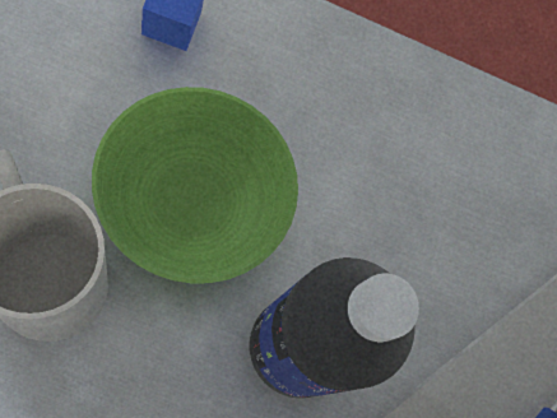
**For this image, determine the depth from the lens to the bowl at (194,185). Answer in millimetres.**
The depth is 503 mm.

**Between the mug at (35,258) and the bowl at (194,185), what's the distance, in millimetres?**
About 117 mm, straight-line.

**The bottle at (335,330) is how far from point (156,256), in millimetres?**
Roughly 165 mm.

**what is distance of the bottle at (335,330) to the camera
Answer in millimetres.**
Close to 347 mm.

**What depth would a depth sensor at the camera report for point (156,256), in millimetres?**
Its depth is about 469 mm.

